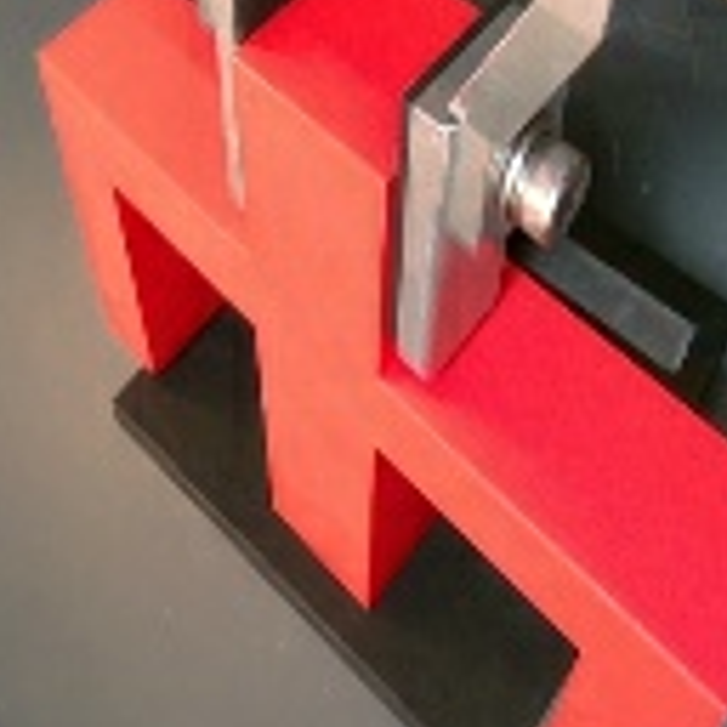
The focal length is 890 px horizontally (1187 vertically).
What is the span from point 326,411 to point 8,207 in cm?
18.5

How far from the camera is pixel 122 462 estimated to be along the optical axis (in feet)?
0.920

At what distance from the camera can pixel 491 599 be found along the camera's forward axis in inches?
7.93

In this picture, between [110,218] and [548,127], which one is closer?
[548,127]

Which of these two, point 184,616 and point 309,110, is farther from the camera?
point 184,616

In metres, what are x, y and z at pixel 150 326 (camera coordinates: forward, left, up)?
(0.220, 0.053, 0.007)

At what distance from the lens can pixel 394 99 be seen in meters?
0.127

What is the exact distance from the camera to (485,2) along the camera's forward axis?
0.211 meters

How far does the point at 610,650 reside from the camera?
13.2 centimetres

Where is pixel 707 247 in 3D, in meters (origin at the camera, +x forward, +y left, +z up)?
(0.190, -0.071, 0.018)

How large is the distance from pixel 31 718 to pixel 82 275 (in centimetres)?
12.5

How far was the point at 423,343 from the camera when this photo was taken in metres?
0.135

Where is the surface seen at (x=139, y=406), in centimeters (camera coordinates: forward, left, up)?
(22.8, 5.8, -0.8)

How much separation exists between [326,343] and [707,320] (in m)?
0.071

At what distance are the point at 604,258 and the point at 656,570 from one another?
1.86 inches

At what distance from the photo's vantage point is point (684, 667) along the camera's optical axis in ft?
0.406

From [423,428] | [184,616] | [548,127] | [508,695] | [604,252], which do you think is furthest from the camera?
[184,616]

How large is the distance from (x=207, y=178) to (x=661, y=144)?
0.097 m

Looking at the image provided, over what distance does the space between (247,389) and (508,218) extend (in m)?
0.122

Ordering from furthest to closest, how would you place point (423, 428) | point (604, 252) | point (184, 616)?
point (184, 616) → point (604, 252) → point (423, 428)

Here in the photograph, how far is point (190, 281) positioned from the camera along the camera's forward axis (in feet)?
0.741

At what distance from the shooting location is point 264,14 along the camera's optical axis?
0.438 ft

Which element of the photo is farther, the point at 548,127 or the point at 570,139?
the point at 570,139
